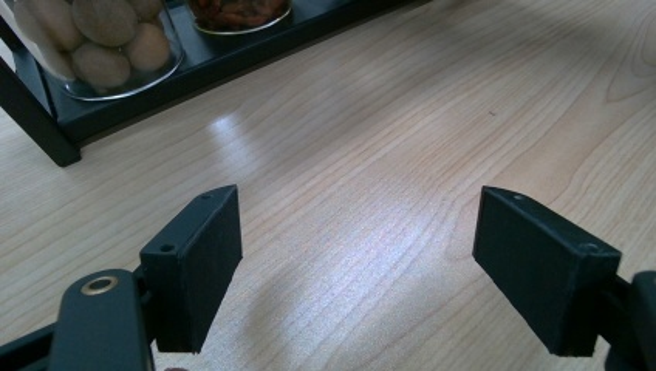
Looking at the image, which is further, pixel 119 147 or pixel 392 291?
pixel 119 147

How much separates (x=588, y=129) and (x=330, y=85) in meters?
0.11

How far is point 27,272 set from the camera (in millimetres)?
108

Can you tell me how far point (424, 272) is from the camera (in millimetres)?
100

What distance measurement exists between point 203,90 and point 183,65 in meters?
0.01

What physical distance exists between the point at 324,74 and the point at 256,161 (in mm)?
65

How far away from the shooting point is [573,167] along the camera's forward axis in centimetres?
12.1

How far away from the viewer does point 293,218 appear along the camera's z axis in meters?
0.12

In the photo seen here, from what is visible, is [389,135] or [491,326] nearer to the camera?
[491,326]

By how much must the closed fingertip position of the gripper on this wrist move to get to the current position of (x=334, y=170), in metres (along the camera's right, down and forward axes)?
(-0.007, -0.012, 0.016)

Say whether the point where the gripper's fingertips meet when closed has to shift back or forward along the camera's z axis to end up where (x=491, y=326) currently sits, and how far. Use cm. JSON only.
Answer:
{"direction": "back", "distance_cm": 2.4}

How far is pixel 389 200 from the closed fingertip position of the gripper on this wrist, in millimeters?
13

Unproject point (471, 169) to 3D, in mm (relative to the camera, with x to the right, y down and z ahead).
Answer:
(54, -6, 124)

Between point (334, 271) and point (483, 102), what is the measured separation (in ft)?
0.34

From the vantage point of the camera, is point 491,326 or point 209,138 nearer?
point 491,326

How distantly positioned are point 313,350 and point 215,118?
0.357 ft

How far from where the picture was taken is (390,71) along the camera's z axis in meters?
0.17

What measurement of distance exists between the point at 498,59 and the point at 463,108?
0.155 feet

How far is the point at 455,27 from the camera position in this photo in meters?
0.19

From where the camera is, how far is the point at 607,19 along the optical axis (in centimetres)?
18.7

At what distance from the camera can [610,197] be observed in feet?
0.37

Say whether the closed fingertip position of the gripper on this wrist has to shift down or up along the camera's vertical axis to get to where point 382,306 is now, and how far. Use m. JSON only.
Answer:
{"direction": "down", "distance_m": 0.028}

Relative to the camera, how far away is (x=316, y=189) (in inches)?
4.83

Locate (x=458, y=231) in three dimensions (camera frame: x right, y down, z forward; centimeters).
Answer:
(4.3, 1.5, 10.8)

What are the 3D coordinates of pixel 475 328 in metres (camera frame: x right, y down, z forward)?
(0.040, 0.038, 0.089)
